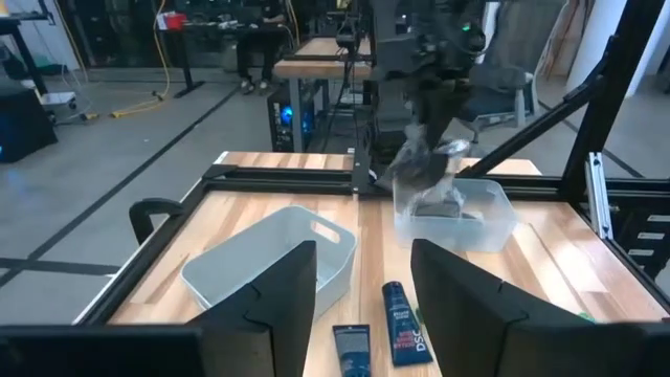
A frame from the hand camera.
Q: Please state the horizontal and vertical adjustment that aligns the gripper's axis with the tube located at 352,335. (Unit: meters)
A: right: 0.007 m and down: 0.244 m
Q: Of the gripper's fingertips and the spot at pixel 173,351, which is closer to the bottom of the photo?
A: the spot at pixel 173,351
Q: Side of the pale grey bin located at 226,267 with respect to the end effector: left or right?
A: left
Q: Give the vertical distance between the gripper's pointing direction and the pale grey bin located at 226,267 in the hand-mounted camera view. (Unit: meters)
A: down: 0.199 m
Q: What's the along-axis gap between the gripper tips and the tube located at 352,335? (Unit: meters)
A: 0.226 m
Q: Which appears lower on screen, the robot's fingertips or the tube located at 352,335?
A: the tube located at 352,335
